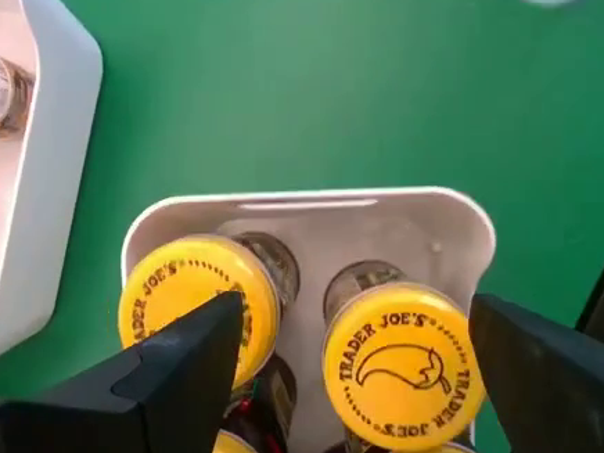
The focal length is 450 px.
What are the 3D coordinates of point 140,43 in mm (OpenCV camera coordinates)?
(-88, -99, 244)

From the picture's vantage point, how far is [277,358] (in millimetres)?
241

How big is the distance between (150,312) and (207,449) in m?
0.063

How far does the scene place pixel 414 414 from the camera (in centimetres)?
11.3

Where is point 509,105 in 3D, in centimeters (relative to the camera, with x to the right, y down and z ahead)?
(10.9, -6.3, 23.5)

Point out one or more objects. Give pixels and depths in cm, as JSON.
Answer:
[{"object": "small white holder", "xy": [450, 237], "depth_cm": 20.4}]

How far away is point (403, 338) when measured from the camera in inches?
4.41

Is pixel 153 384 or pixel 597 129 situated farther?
pixel 597 129

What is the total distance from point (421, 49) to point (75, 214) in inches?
8.20

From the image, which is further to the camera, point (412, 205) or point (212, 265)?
point (412, 205)

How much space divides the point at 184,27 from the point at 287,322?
16.9cm

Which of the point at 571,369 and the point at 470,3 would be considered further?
the point at 470,3

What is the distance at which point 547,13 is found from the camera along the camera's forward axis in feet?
0.762

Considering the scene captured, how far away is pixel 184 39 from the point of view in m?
0.243

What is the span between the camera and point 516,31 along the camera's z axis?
234 mm

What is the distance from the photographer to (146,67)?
0.244m

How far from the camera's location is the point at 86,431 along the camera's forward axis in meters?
0.042

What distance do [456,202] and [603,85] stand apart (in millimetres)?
138
